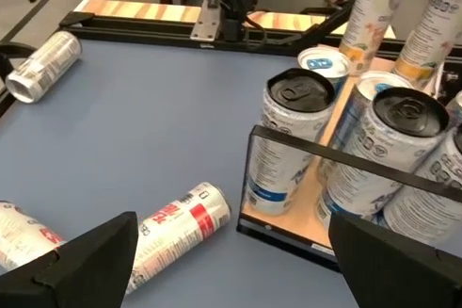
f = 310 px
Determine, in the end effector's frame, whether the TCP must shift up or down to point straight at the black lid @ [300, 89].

To aim directly at the black lid @ [300, 89], the end effector must shift, in its own frame, up.

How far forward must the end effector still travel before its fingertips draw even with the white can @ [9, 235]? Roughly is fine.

Moving straight along its axis, the tool tip reaches the level of the white can @ [9, 235] after 18 cm.

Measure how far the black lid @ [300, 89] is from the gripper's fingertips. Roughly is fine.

The Euclidean distance from the gripper fingertips to the black lid @ [300, 89] is 18 cm.

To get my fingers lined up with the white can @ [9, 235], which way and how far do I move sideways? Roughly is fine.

To line the gripper up with the white can @ [9, 235], it needs to move 22 cm to the left.

